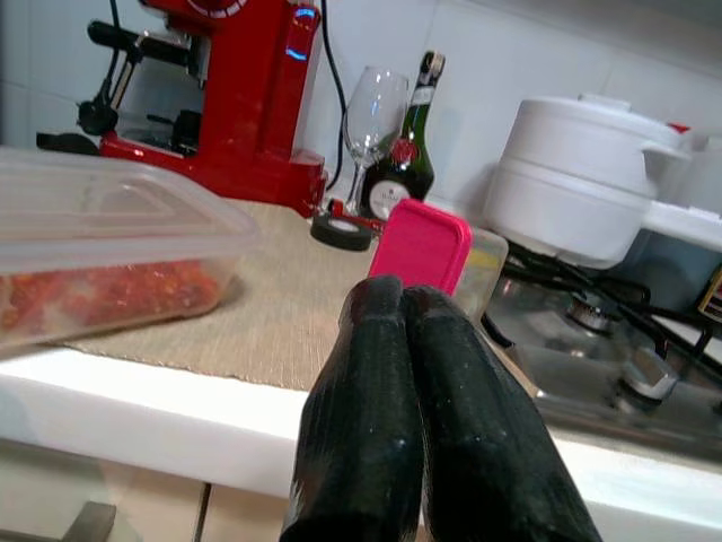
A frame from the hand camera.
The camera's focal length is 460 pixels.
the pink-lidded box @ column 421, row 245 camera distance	28.8 centimetres
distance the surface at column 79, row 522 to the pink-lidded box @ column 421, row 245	23.9 centimetres
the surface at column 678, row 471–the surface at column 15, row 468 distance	34.9 centimetres
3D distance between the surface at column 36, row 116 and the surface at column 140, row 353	69.0 centimetres
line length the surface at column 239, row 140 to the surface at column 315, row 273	21.7 centimetres
